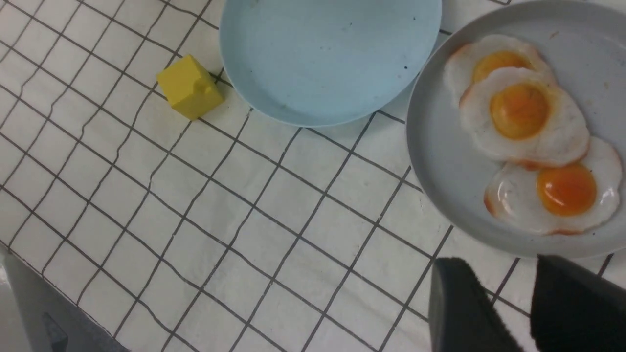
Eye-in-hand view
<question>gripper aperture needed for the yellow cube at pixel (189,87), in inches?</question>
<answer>It measures about 1.7 inches.</answer>
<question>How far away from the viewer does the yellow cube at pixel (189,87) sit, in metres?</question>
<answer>It's about 0.368 metres away.</answer>
